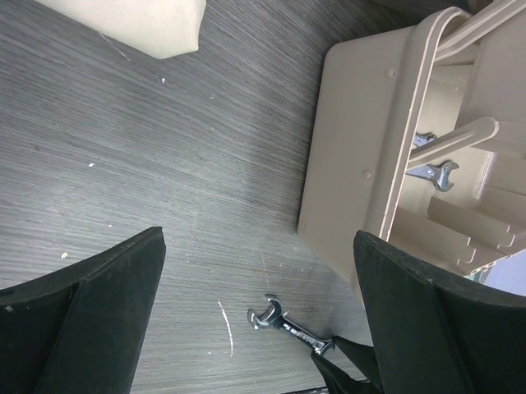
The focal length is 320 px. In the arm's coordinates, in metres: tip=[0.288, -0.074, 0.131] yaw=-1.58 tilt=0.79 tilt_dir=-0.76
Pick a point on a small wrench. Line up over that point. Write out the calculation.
Small wrench: pixel (273, 319)
Going straight down, the gripper lands at: (171, 177)
Error right in the image ≈ 0.102 m
Error up in the image ≈ -0.180 m
Image right, in the arm's axes = (cos(yaw), sin(yaw)) = (cos(-1.58), sin(-1.58)) = (-0.009, -1.000)
Image up, in the arm's axes = (-sin(yaw), cos(yaw)) = (1.000, -0.009)
Move = error right × image right + error up × image up = 0.102 × (-0.009, -1.000) + (-0.180) × (1.000, -0.009) = (-0.181, -0.100) m
Target = tip + move = (0.288, -0.074) + (-0.181, -0.100) = (0.107, -0.174) m
Length of the move = √((-0.181)² + (-0.100)²) = 0.207 m
Lined up to begin with (within 0.02 m)? 0.207 ≥ 0.02, so no
